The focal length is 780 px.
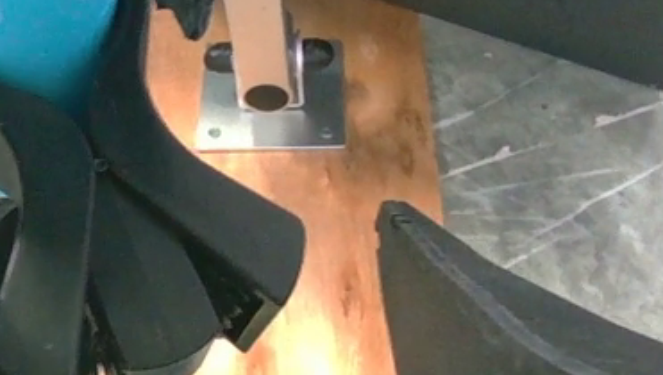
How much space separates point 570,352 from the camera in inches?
3.25

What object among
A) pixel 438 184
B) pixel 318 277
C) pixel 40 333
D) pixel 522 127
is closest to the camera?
pixel 40 333

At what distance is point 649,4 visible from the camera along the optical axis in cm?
43.5

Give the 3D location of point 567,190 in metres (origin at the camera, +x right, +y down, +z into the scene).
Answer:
(0.146, 0.000, 0.514)

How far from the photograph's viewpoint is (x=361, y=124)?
0.528 meters

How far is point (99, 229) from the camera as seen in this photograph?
0.118 m

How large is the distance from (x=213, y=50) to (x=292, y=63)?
124mm

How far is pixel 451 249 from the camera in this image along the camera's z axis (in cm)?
12.0

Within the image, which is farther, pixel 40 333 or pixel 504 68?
pixel 504 68

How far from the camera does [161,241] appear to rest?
12.1cm

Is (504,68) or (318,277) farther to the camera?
(504,68)

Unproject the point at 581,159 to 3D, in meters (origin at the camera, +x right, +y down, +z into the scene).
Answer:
(0.159, -0.019, 0.528)

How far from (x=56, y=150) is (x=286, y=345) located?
334 millimetres

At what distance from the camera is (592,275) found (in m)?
0.480

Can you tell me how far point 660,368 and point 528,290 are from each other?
1.13 inches

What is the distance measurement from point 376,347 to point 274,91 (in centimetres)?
15.9

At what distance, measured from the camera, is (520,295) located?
0.102m

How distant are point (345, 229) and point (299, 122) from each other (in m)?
0.086

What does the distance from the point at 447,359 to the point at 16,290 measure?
0.198 ft

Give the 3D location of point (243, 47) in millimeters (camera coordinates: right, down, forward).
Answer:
(-50, -79, 431)

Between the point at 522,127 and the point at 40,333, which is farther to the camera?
the point at 522,127

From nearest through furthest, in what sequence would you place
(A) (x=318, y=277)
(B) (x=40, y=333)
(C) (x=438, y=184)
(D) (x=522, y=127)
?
1. (B) (x=40, y=333)
2. (A) (x=318, y=277)
3. (C) (x=438, y=184)
4. (D) (x=522, y=127)

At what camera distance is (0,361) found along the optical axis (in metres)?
0.103
